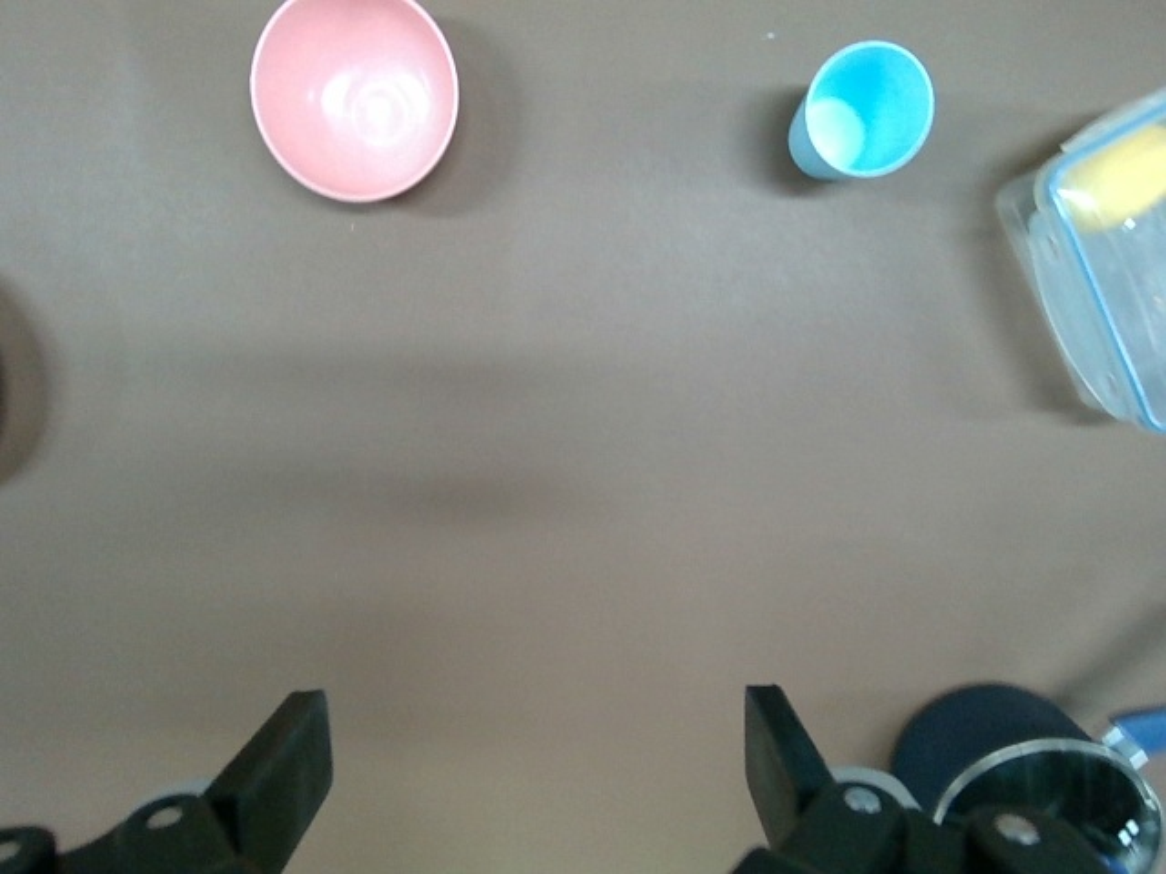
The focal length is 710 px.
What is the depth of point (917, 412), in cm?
53.4
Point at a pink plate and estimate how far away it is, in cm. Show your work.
Position in the image: (354, 77)
Edges: (252, 101), (458, 101)
Apparent size = 458 - 252 = 206 px
True size ≈ 13.3 cm
Distance = focal length * true size / apparent size = 710 * 13.3 / 206 = 45.8 cm
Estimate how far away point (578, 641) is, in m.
0.578
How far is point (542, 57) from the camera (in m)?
0.492
